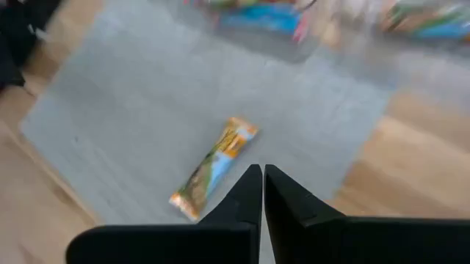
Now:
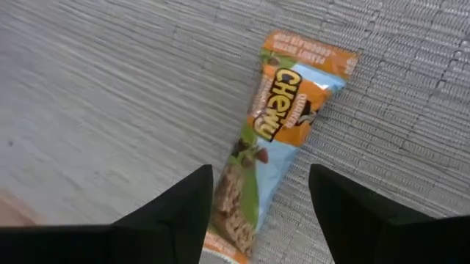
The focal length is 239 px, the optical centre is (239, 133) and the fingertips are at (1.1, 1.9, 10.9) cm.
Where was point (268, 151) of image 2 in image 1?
[219, 157]
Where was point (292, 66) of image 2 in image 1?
[236, 128]
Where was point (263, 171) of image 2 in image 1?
[215, 165]
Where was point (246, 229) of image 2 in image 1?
[201, 193]
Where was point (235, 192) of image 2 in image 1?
[200, 174]
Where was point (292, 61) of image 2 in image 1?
[237, 127]
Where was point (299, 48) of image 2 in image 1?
[239, 121]
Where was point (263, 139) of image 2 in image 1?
[218, 151]
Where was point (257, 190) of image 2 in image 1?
[210, 173]
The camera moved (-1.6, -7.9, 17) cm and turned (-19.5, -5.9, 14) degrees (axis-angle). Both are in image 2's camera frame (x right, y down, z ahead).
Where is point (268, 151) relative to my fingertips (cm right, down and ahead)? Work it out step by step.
Match in image 1: (219, 157)
Lens distortion: small
Corrected for the turn = (219, 157) rotated by (19.5, 5.9, -14) degrees = (240, 76)
Disparity in y = 76 − 151 = -75 px
Pixels from centre = 76 − 133 = -57 px
Depth = (focal length × move down − pixels from centre × move ahead) / disparity = (239 × (-7.9) − (-57) × 17) / (-75) = (-1888.1 − (-969)) / (-75) = -919.1 / (-75) = 12.3 cm
Right of the camera = (x − centre x) × depth / focal length = (268 − 239) × 12.3 / 239 = 1.5 cm
Down from the camera = (y − centre y) × depth / focal length = (151 − 133) × 12.3 / 239 = 0.9 cm
Offset = (right, down, depth) − fingertips = (1.5, 0.9, 12.3) − (1.1, 1.9, 10.9) = (0.4, -1.0, 1.4) cm
Is that point where the fingertips would close? no
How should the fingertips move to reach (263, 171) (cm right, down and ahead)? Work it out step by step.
Match in image 1: (215, 165)
Lens distortion: small
Corrected for the turn = (215, 165) rotated by (19.5, 5.9, -14) degrees = (238, 85)
Disparity in y = 85 − 171 = -86 px
Pixels from centre = 85 − 133 = -48 px
Depth = (focal length × move down − pixels from centre × move ahead) / disparity = (239 × (-7.9) − (-48) × 17) / (-86) = (-1888.1 − (-816)) / (-86) = -1072.1 / (-86) = 12.5 cm
Right of the camera = (x − centre x) × depth / focal length = (263 − 239) × 12.5 / 239 = 1.3 cm
Down from the camera = (y − centre y) × depth / focal length = (171 − 133) × 12.5 / 239 = 2.0 cm
Offset = (right, down, depth) − fingertips = (1.3, 2.0, 12.5) − (1.1, 1.9, 10.9) = (0.2, 0.1, 1.6) cm
Is that point where the fingertips would close? maybe
